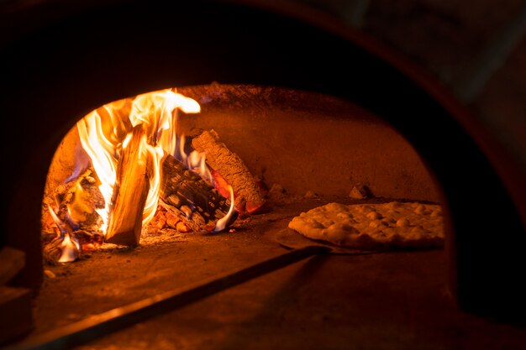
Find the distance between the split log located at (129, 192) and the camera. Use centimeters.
156.5 cm
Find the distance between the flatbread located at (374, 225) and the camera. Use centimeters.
150.7 cm
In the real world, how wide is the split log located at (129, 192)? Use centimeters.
6.8 cm
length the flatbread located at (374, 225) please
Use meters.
0.295 m
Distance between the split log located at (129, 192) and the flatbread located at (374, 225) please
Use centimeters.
48.7 cm
